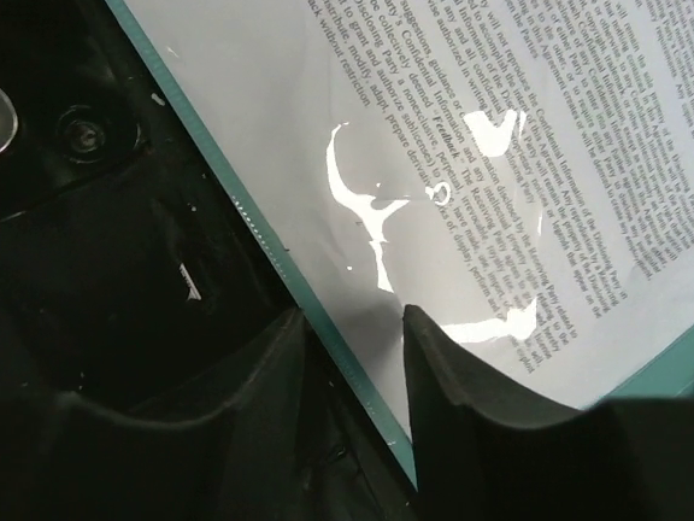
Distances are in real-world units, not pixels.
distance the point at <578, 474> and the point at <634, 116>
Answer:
approx. 176 millimeters
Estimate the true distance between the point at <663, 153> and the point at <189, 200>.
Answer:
approx. 175 millimeters
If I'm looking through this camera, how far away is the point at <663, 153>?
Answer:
approx. 178 millimeters
